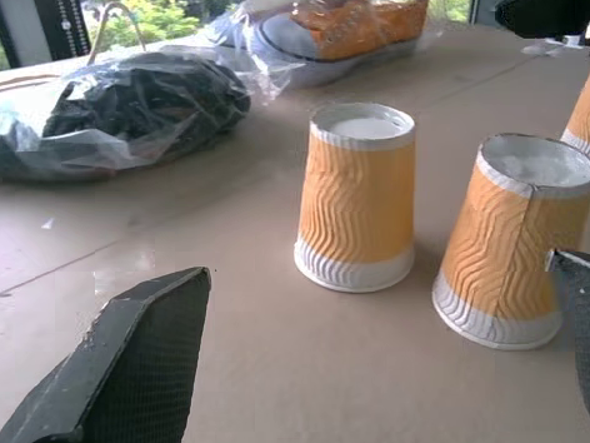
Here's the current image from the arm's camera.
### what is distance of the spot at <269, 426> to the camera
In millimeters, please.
roughly 205 millimeters

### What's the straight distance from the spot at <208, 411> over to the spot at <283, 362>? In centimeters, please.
roughly 4.1 centimeters

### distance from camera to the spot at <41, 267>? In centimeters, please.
roughly 30.3 centimeters

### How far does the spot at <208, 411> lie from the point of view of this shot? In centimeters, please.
roughly 21.2 centimeters

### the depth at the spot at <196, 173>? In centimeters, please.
roughly 39.6 centimeters

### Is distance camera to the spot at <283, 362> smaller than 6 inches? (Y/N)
N

